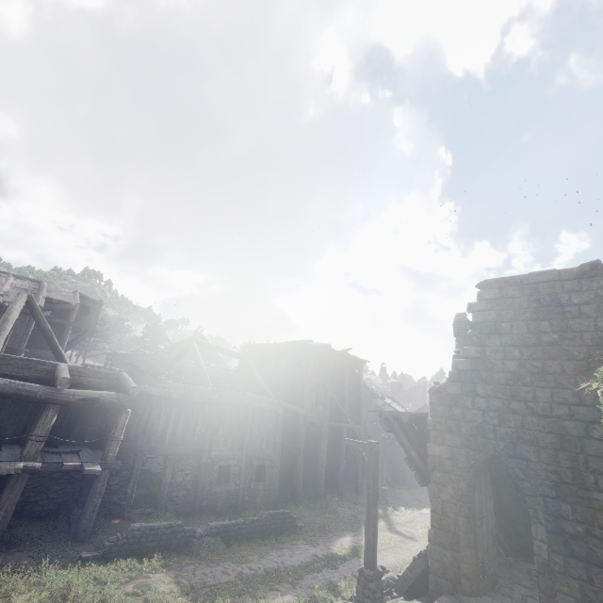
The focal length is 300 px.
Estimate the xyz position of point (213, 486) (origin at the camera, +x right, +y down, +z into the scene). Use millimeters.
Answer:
(-4502, 9460, 15406)

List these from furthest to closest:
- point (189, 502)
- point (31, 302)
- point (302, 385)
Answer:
1. point (302, 385)
2. point (31, 302)
3. point (189, 502)

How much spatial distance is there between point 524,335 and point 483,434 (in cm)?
341

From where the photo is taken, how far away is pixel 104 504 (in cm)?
1234

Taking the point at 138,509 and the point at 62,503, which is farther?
the point at 138,509

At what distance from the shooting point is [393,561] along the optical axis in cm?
1277

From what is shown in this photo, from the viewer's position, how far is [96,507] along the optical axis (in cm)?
1045

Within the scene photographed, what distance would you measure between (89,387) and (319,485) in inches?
629

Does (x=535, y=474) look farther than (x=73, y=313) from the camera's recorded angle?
No

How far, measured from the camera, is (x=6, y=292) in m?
21.8

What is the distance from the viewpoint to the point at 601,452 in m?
7.86

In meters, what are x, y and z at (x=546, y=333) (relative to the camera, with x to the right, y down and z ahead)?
(7.60, 0.98, 9.34)

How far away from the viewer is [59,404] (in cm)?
1034

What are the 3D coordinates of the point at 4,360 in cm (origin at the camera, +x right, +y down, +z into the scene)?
(-1100, 218, 1116)

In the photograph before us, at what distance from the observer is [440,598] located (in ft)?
28.0

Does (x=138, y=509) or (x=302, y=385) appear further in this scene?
(x=302, y=385)

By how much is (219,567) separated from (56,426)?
8.12 metres

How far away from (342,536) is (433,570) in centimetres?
645

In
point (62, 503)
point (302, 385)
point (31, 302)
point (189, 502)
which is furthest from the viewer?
point (302, 385)

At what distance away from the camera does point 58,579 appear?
741cm

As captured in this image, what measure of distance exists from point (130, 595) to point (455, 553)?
30.0 feet

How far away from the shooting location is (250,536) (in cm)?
1300

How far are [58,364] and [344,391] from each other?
19.0 meters
